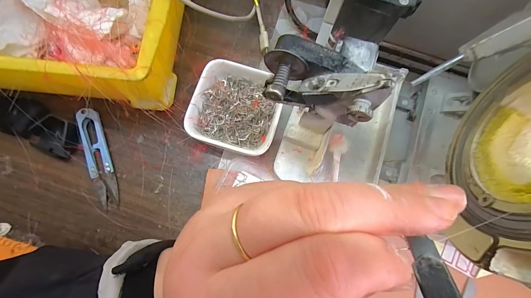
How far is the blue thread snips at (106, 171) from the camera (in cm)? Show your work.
Opposite edges: (79, 109), (107, 210)
True size ≈ 10.2 cm
Size in pixels = sqrt((107 - 79)^2 + (210 - 109)^2) = 105 px
Focal length ≈ 250 px
Distance = focal length * true size / size in pixels = 250 * 10.2 / 105 = 24.3 cm
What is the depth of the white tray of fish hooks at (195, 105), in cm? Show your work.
Opposite edges: (192, 94), (278, 120)
True size ≈ 8.8 cm
Size in pixels = sqrt((278 - 192)^2 + (120 - 94)^2) = 90 px
Distance = focal length * true size / size in pixels = 250 * 8.8 / 90 = 24.4 cm
